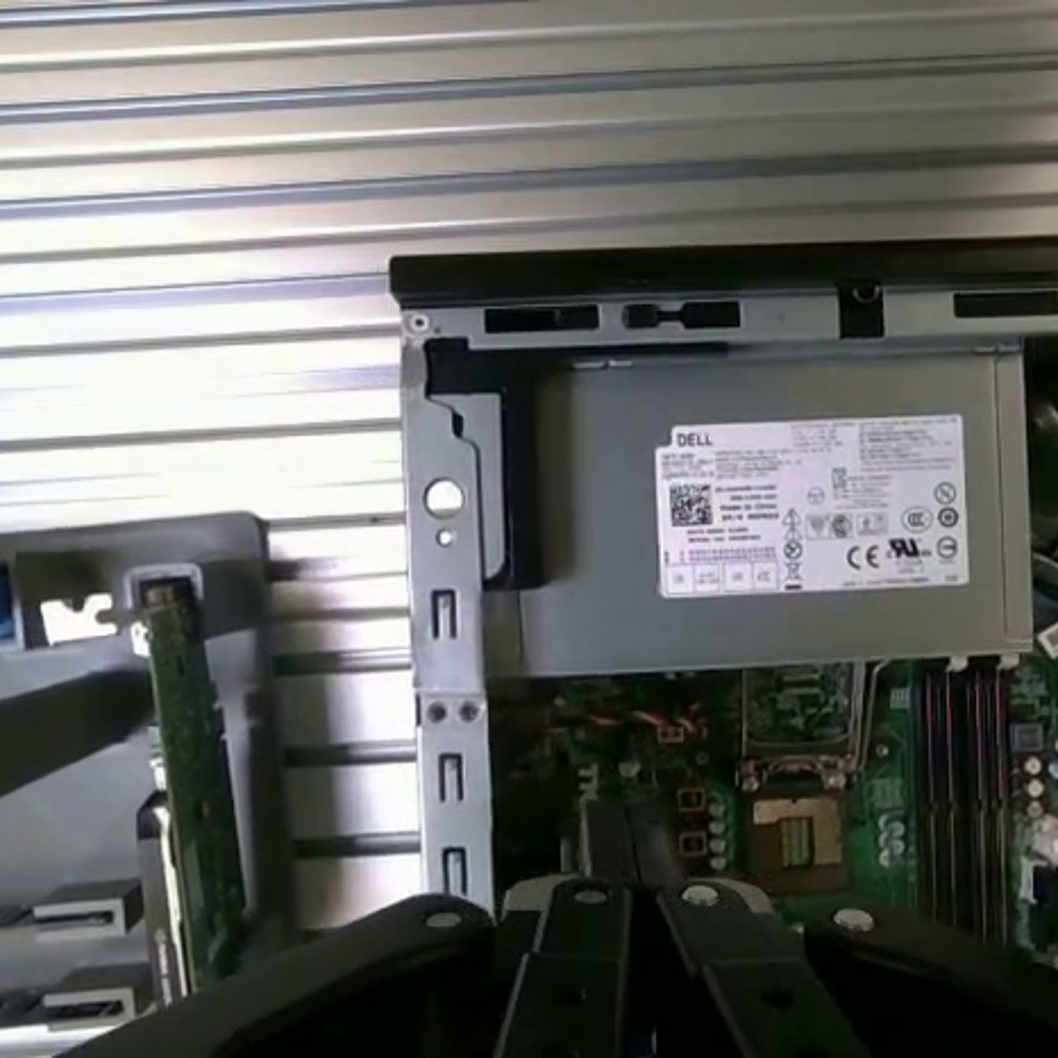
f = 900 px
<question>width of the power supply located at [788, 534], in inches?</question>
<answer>Close to 3.0 in.</answer>
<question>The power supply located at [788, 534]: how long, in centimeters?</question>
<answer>I'd say 12.2 cm.</answer>
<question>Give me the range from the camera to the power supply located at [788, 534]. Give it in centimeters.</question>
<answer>About 22.2 cm from the camera.</answer>
